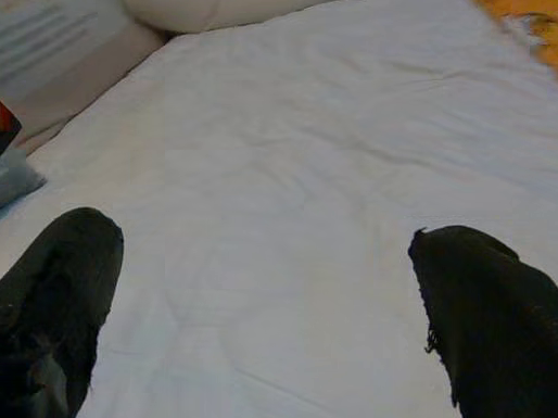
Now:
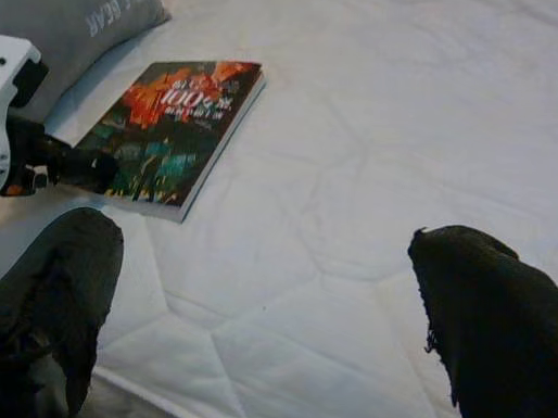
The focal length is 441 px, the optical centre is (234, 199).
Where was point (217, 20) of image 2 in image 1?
[85, 181]
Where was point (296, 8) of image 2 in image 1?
[160, 160]
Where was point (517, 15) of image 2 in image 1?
[362, 147]
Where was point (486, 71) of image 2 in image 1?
[323, 215]
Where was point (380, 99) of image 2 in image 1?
[210, 262]
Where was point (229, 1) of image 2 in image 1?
[103, 159]
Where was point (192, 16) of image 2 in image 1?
[64, 179]
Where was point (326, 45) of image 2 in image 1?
[175, 200]
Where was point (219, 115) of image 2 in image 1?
hidden
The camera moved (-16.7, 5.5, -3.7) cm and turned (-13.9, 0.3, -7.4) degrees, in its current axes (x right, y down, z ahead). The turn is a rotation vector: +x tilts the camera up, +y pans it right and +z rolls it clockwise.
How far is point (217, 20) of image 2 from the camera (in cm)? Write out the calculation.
In image 1: (85, 181)
Lens distortion: small
Without the rotation = (85, 181) rotated by (13.9, -0.3, 7.4) degrees = (86, 50)
Disparity in x = 86 - 217 = -131 px
Pixels from centre = 86 - 234 = -148 px
Depth = (focal length * move right - pixels from centre * move ahead) / disparity = (441 * (-16.7) - (-148) * (-3.7)) / (-131) = (-7364.7 - 547.6) / (-131) = -7912.3 / (-131) = 60.4 cm
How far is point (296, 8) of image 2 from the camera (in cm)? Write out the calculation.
In image 1: (160, 160)
Lens distortion: small
Without the rotation = (160, 160) rotated by (13.9, -0.3, 7.4) degrees = (167, 38)
Disparity in x = 167 - 296 = -129 px
Pixels from centre = 167 - 234 = -67 px
Depth = (focal length * move right - pixels from centre * move ahead) / disparity = (441 * (-16.7) - (-67) * (-3.7)) / (-129) = (-7364.7 - 247.9) / (-129) = -7612.6 / (-129) = 59.0 cm
